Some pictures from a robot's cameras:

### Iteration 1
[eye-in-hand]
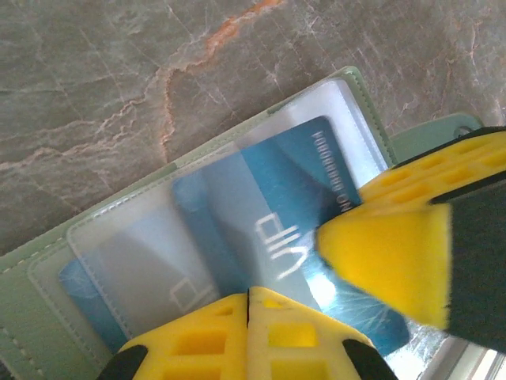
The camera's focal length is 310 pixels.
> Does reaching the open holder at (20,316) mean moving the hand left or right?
left
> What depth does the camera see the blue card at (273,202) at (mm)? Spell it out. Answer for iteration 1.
ninety-nine millimetres

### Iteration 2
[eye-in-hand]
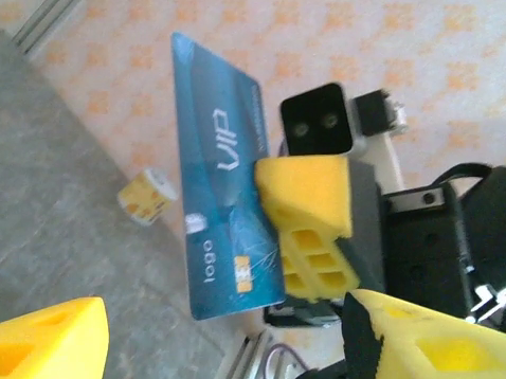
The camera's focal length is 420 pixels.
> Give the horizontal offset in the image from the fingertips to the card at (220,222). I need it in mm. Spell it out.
three millimetres left
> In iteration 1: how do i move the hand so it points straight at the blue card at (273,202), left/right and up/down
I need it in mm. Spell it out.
six millimetres right, twenty-six millimetres up
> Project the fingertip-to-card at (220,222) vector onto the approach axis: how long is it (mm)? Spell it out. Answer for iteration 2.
thirty-nine millimetres
